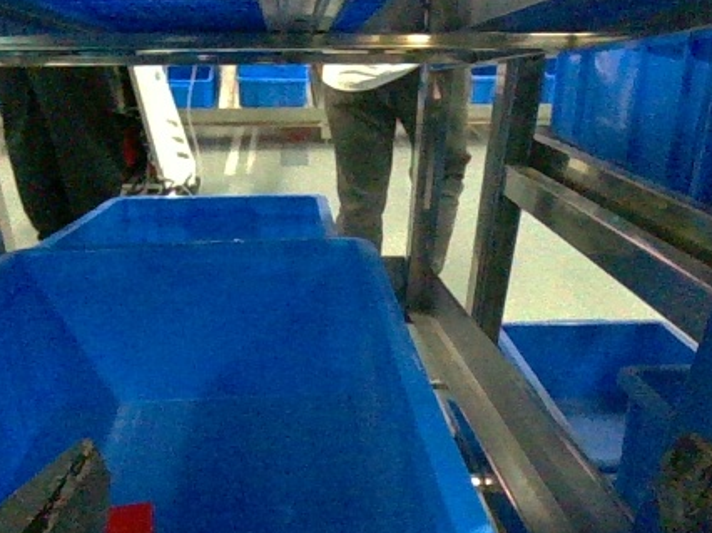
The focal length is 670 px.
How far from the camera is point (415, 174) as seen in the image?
1023 mm

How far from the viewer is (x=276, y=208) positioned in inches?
42.06

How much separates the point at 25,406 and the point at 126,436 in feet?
0.300

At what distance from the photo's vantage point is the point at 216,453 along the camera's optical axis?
0.580m

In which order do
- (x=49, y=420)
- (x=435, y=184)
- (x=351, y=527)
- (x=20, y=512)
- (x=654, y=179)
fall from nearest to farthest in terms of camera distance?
(x=20, y=512), (x=351, y=527), (x=49, y=420), (x=654, y=179), (x=435, y=184)

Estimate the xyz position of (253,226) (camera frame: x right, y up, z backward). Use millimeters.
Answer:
(-166, 62, -1071)

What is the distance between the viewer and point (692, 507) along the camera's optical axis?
0.309 feet

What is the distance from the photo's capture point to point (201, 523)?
49.7cm

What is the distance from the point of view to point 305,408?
64.3 centimetres

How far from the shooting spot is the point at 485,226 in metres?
1.038

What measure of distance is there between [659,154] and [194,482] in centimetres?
59.2

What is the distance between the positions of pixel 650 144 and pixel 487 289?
375 mm

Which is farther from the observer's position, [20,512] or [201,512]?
[201,512]

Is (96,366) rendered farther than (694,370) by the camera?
Yes

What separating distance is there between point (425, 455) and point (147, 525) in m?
0.229

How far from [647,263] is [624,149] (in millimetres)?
297

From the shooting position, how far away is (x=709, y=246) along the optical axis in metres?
0.575

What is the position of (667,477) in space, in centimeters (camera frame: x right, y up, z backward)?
(4.7, -3.2, -10.2)

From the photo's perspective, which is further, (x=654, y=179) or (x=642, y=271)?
(x=654, y=179)

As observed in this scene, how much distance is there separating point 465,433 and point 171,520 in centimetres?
34.5

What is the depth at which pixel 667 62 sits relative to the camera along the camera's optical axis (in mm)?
745

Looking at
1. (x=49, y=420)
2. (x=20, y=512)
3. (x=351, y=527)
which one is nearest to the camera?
(x=20, y=512)

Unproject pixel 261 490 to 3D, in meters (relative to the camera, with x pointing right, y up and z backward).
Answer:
(-0.078, -0.185, -0.535)
